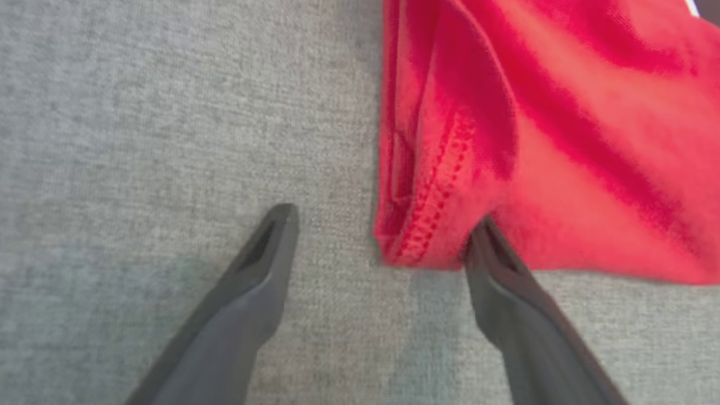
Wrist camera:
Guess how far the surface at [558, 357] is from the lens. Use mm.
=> ~66 mm.
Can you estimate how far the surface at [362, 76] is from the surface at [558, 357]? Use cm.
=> ~7.6 cm.
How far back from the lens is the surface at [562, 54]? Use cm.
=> ~11.6 cm.
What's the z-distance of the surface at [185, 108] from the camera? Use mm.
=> ~90 mm.
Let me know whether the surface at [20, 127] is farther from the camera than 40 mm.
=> Yep.
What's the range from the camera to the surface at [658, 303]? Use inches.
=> ~4.9 in.
